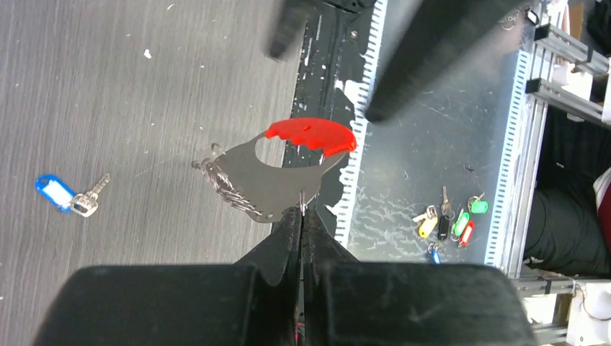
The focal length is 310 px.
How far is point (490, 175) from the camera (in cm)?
62.2
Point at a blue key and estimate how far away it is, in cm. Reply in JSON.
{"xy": [52, 187], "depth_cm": 33.4}
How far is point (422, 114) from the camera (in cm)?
53.9
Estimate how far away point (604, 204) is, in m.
0.774
